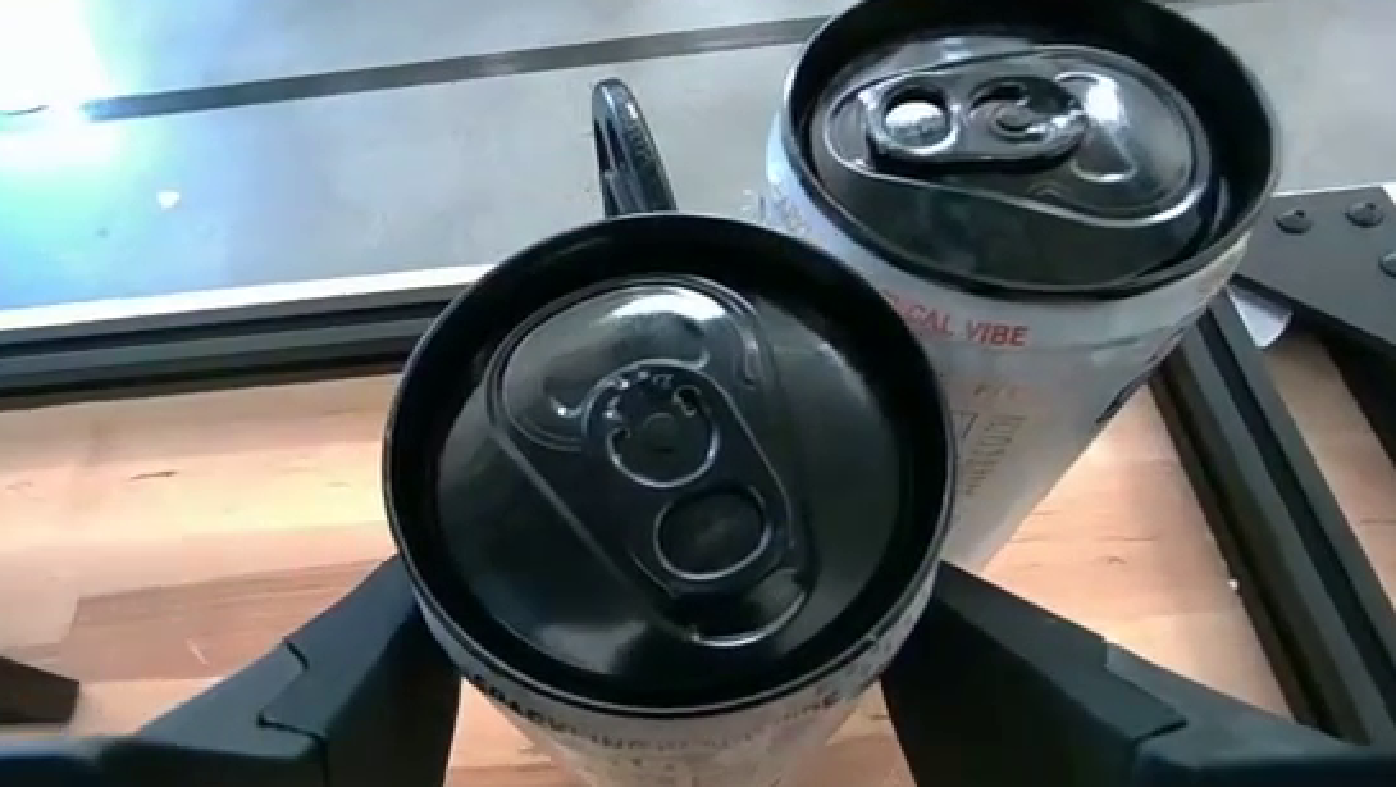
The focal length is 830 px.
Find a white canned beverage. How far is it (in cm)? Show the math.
Pixel: (1020, 142)
Opposite edges: (802, 57), (1155, 363)
Size in the image = sqrt((1155 - 802)**2 + (363 - 57)**2) = 467 px
True size ~ 5.7 cm
Depth = focal length * true size / size in the image = 830 * 5.7 / 467 = 10.1 cm
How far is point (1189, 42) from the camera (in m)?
0.101
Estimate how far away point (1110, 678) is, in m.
0.069
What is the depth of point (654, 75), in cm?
163.6
